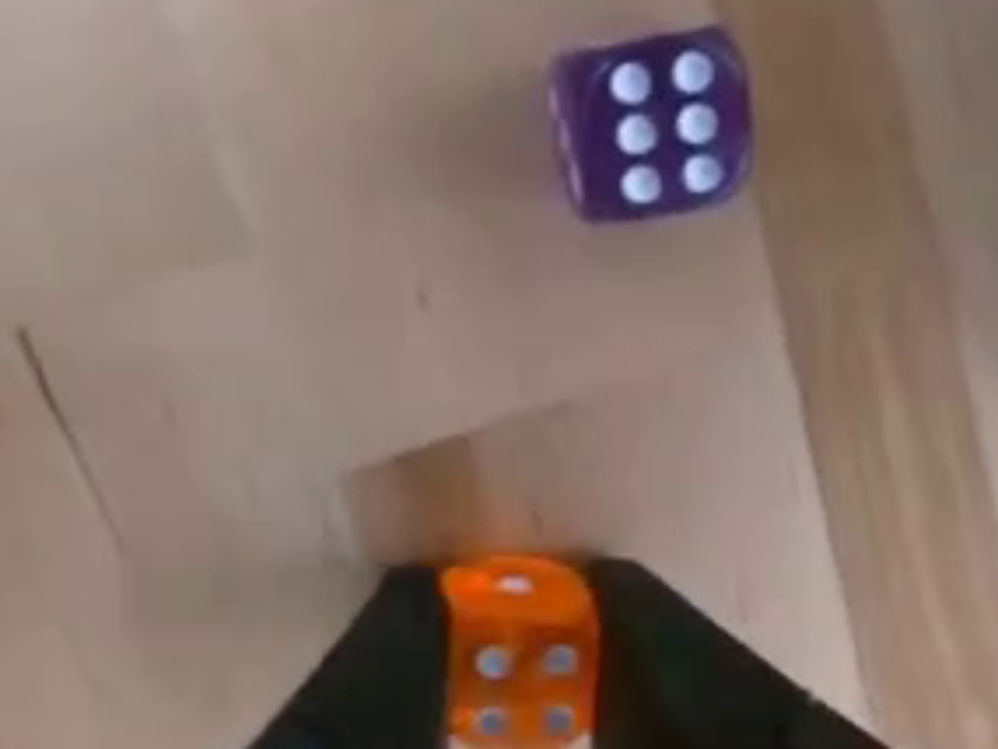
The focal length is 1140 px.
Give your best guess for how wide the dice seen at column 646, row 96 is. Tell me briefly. Probably around 0.016 metres.
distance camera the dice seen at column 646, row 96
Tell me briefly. About 0.093 metres from the camera.
